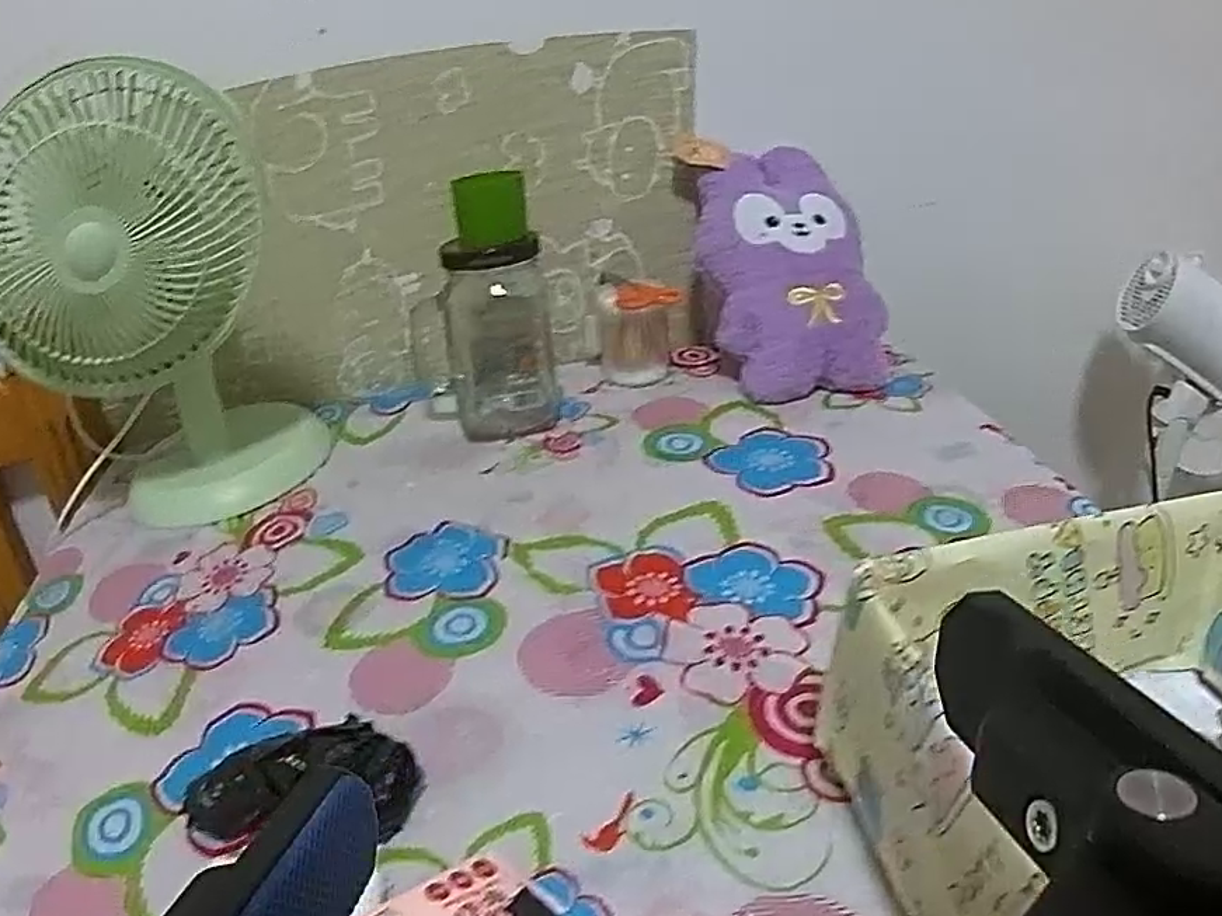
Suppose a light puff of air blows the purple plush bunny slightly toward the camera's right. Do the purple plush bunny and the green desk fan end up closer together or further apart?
Further apart.
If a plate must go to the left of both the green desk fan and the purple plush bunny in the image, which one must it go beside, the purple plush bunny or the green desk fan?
The green desk fan.
